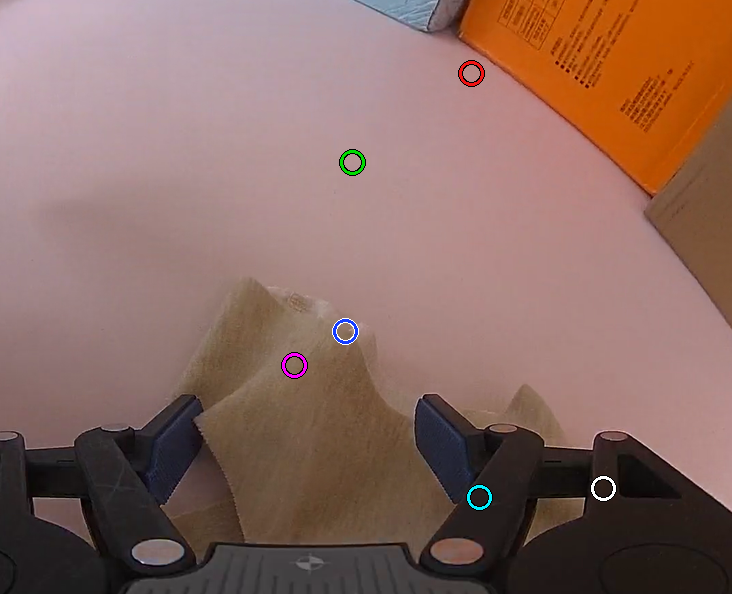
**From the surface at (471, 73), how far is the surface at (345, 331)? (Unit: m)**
0.26

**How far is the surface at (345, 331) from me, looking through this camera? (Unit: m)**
0.16

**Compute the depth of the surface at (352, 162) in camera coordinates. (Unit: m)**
0.25

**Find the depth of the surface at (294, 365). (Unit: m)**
0.15

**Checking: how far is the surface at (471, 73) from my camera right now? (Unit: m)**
0.34

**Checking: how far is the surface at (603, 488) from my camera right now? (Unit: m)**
0.07

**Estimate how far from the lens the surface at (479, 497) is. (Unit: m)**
0.07

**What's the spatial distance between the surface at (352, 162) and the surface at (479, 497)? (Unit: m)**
0.20

